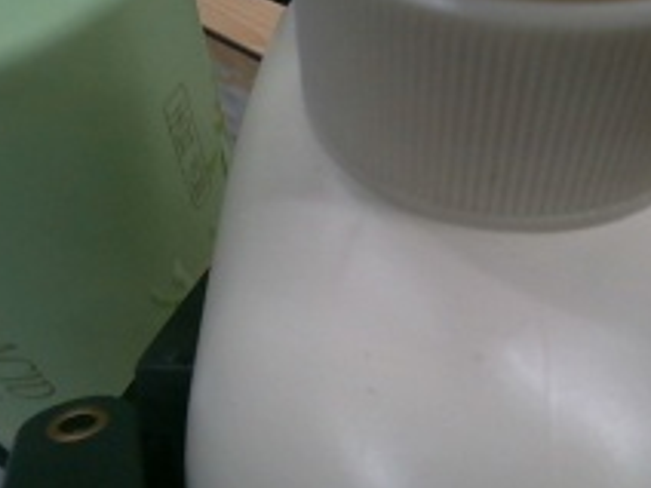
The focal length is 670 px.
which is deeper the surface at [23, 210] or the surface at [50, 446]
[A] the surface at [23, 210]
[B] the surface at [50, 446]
A
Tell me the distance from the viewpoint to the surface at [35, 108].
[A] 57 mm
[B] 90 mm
B
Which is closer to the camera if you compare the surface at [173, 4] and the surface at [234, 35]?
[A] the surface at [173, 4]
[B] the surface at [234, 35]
A
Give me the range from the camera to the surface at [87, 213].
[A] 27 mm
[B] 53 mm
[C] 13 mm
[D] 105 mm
D
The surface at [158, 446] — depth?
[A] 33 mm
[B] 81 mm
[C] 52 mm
B
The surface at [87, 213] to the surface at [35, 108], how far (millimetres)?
20 mm.
